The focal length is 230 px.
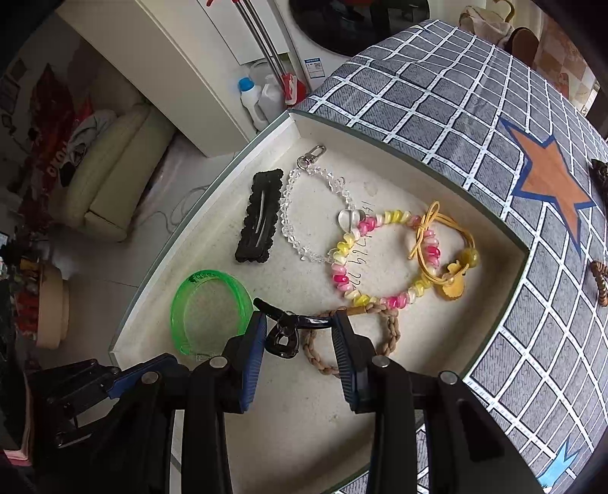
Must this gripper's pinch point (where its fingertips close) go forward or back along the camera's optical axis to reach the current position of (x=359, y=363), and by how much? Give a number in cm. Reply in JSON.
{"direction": "back", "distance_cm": 4.9}

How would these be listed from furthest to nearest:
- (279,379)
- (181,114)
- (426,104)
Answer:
(181,114) → (426,104) → (279,379)

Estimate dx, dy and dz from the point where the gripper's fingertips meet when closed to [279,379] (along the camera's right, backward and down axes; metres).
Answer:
(-0.013, -0.018, 0.047)

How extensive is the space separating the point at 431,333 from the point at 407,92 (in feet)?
0.765

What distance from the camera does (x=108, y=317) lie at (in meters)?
1.045

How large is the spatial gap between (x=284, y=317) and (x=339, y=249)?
5.9cm

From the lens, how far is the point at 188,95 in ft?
2.093

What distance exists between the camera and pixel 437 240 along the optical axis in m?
0.133

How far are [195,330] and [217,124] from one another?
3.030 ft

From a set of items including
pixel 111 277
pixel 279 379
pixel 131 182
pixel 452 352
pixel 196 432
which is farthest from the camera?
pixel 111 277

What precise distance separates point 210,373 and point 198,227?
0.142 meters

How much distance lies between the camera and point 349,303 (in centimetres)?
14.7

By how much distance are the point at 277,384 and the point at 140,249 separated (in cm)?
123.1

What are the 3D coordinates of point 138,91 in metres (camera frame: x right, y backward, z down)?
(-0.697, -0.642, -0.737)

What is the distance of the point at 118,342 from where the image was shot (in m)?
0.172

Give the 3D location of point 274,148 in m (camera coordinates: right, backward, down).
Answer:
(-0.021, -0.189, -0.097)

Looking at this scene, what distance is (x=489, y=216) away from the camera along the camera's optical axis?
105 mm

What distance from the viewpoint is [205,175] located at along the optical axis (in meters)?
1.025

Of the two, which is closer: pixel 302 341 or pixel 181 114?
pixel 302 341

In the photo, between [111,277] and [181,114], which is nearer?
[181,114]

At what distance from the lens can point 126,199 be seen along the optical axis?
856mm

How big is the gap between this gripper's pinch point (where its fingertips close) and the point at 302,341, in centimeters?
2.5

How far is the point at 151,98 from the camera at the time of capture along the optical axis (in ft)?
2.016

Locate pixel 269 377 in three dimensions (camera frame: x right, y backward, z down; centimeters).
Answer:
(-2.0, -15.0, 8.3)

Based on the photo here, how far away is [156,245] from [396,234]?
1.157m

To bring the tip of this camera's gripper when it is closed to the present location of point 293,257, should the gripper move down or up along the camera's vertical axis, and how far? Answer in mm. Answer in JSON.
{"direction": "up", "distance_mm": 38}

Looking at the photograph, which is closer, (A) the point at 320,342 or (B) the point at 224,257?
(A) the point at 320,342
